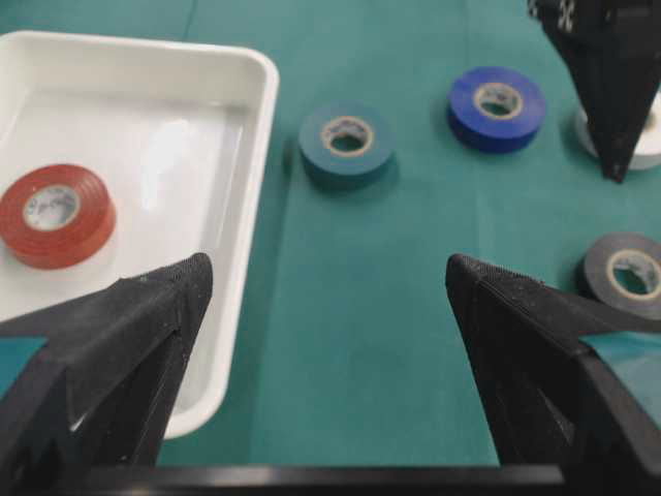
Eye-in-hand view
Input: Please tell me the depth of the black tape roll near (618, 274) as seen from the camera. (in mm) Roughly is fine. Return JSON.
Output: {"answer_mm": 454}
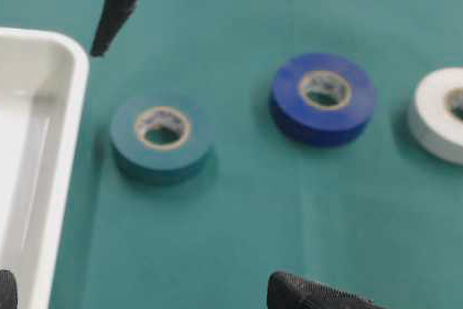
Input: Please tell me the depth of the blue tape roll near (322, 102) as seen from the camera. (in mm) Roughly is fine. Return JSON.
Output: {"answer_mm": 513}
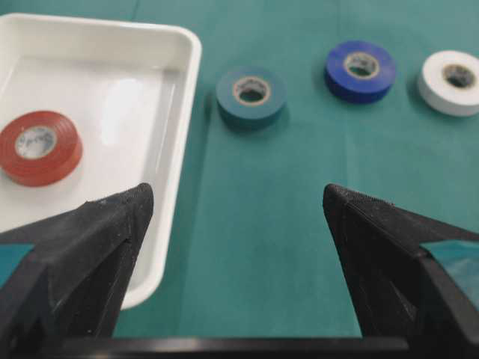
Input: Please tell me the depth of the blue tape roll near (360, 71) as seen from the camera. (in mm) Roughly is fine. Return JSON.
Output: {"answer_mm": 514}
